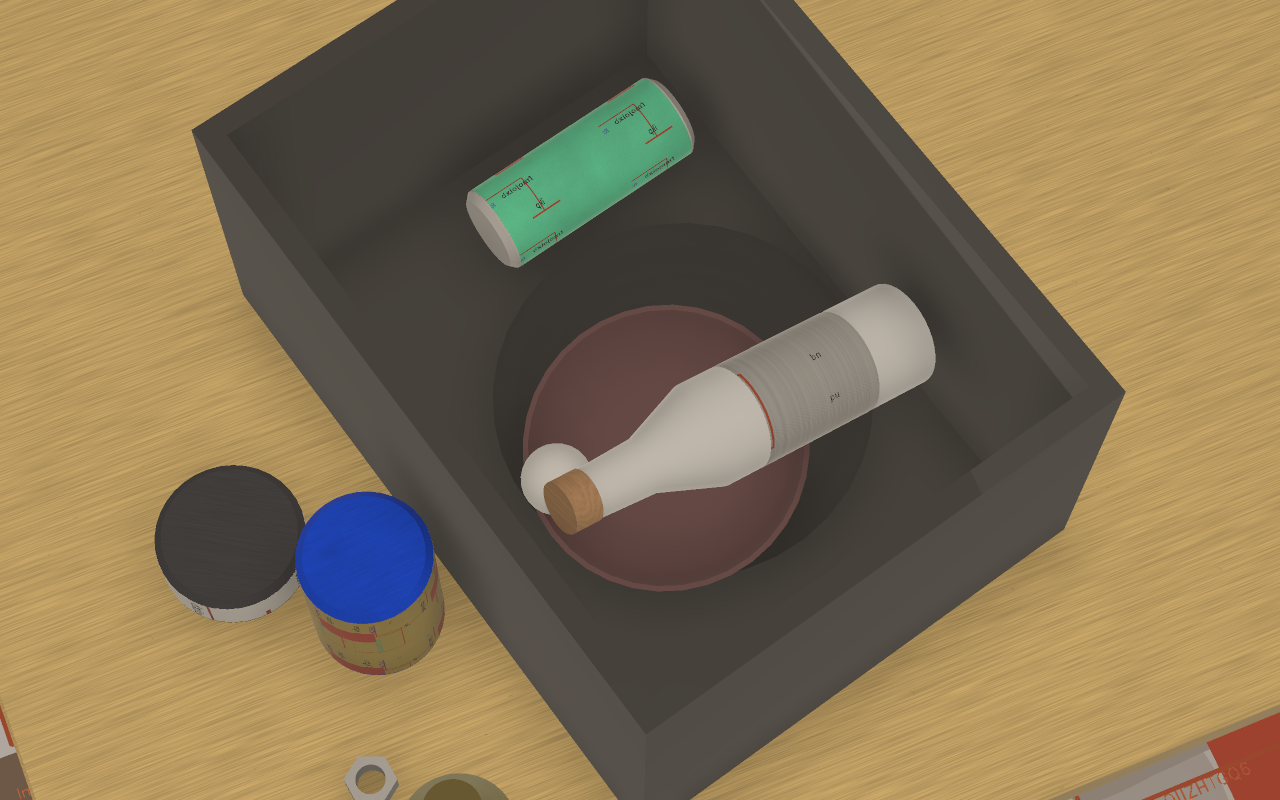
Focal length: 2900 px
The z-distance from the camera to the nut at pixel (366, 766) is 1.60 metres.
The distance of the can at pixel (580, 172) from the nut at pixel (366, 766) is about 0.36 metres.
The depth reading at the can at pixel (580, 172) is 1.69 metres.
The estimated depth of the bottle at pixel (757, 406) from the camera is 1.53 metres.
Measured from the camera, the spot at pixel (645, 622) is 1.64 metres away.
